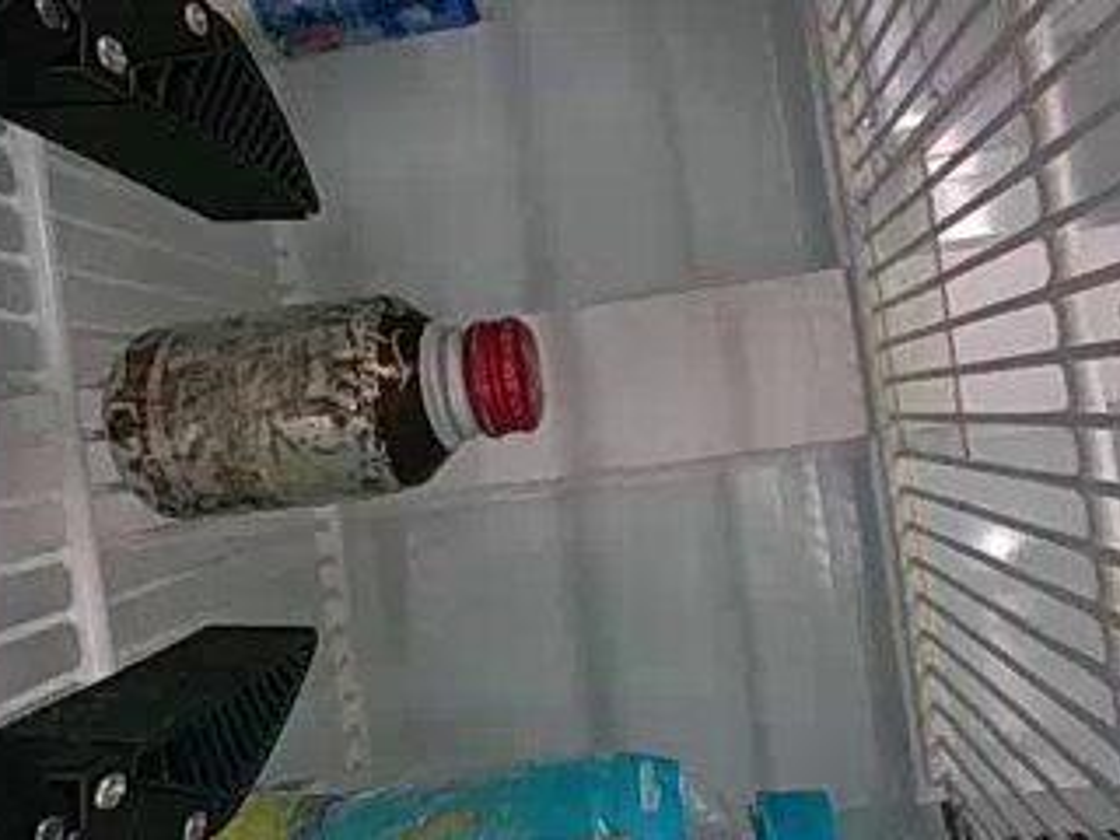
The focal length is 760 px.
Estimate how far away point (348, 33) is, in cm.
24.3
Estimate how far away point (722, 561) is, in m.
0.390
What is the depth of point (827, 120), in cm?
37.0
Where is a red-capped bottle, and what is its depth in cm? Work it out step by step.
Position in the image: (299, 407)
Edges: (309, 305), (337, 499)
Size in pixels = sqrt((337 - 309)^2 + (499 - 305)^2) = 196 px
Actual size ≈ 6.0 cm
Depth = focal length * actual size / size in pixels = 760 * 6.0 / 196 = 23.3 cm
